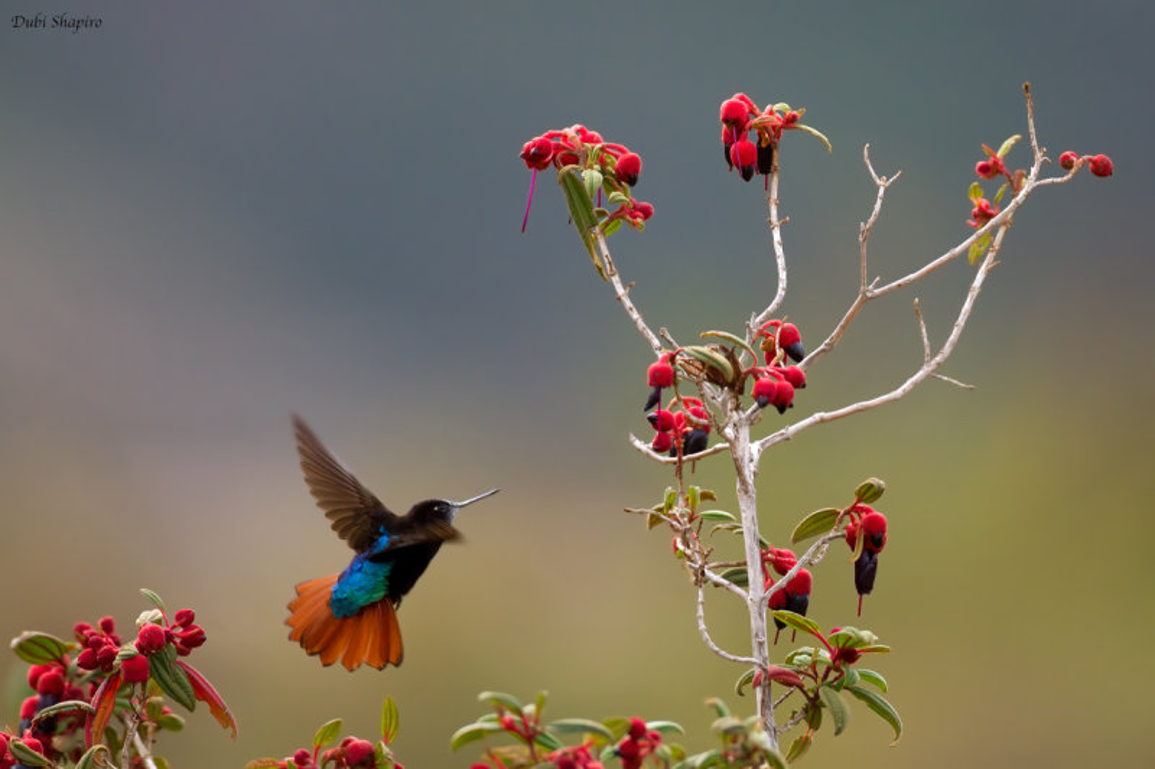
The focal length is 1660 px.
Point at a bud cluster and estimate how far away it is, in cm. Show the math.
Location: (592, 168)
Opposite edges: (534, 137), (653, 207)
Size in pixels = √((653 - 534)² + (207 - 137)²) = 138 px
Real size ≈ 7.1 cm
Distance = focal length · real size / size in pixels = 1660 · 7.1 / 138 = 85.4 cm
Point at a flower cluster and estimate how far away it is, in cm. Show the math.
Location: (725, 372)
Opposite edges: (648, 420), (802, 344)
Size in pixels = √((802 - 648)² + (420 - 344)²) = 172 px
Real size ≈ 8.2 cm
Distance = focal length · real size / size in pixels = 1660 · 8.2 / 172 = 79.1 cm
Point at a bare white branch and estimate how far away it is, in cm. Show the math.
Location: (625, 295)
Opposite edges: (594, 231), (657, 354)
Size in pixels = √((657 - 594)² + (354 - 231)²) = 138 px
Real size ≈ 6.9 cm
Distance = focal length · real size / size in pixels = 1660 · 6.9 / 138 = 83.0 cm
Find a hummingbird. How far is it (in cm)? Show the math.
Location: (373, 564)
Opposite edges: (355, 668), (367, 489)
Size in pixels = √((367 - 355)² + (668 - 489)²) = 179 px
Real size ≈ 11.2 cm
Distance = focal length · real size / size in pixels = 1660 · 11.2 / 179 = 103.9 cm
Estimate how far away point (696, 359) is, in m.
0.792
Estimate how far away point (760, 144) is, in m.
0.859
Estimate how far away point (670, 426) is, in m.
0.813
